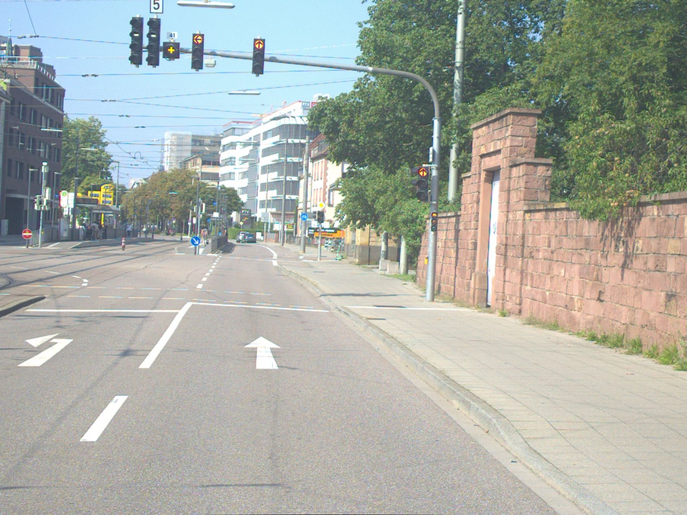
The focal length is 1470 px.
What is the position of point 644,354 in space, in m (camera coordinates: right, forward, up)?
(3.65, 17.94, -1.17)

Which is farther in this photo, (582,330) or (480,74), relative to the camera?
(480,74)

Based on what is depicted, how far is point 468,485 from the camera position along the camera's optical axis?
924cm

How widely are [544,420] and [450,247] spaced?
1060 inches

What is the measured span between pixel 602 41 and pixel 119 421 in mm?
23450

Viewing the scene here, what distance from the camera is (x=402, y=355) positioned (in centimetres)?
1883

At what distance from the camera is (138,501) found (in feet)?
27.4

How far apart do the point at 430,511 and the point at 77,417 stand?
4696mm

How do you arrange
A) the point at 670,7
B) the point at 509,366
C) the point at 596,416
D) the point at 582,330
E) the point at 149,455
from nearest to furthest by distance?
the point at 149,455
the point at 596,416
the point at 509,366
the point at 582,330
the point at 670,7

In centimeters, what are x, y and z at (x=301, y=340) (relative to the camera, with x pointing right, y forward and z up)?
(-60, 2091, -117)

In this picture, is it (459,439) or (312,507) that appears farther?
(459,439)

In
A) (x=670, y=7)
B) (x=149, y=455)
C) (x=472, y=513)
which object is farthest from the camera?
(x=670, y=7)

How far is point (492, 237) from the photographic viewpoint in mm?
31315

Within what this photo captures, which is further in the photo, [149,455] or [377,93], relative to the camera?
[377,93]

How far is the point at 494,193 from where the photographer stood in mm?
31294

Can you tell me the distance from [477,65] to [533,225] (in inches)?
722

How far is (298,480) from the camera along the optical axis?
362 inches

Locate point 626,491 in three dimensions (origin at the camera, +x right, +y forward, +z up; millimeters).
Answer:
(1688, 8820, -1391)

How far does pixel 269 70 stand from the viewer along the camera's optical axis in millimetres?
33594

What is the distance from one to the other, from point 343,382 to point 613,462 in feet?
18.4

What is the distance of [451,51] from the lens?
44733 millimetres

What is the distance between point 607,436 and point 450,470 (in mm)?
1715

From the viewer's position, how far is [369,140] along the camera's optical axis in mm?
47993
